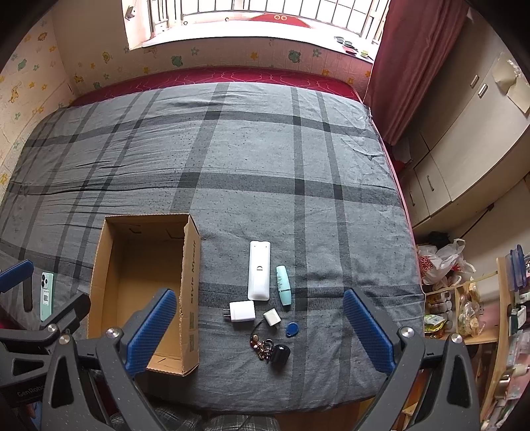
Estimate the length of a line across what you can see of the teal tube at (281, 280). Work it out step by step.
Actual size ≈ 8.9 cm
Edge pixels: (279, 265), (287, 306)
Size in pixels = √((287 - 279)² + (306 - 265)²) = 42 px
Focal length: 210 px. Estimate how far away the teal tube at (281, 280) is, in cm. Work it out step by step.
Depth = focal length · actual size / size in pixels = 210 · 8.9 / 42 = 44.5 cm
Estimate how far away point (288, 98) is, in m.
0.695
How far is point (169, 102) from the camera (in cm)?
65.4
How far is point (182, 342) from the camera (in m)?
0.276
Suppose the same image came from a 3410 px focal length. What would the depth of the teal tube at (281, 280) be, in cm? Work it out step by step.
Depth = focal length · actual size / size in pixels = 3410 · 8.9 / 42 = 722.6 cm
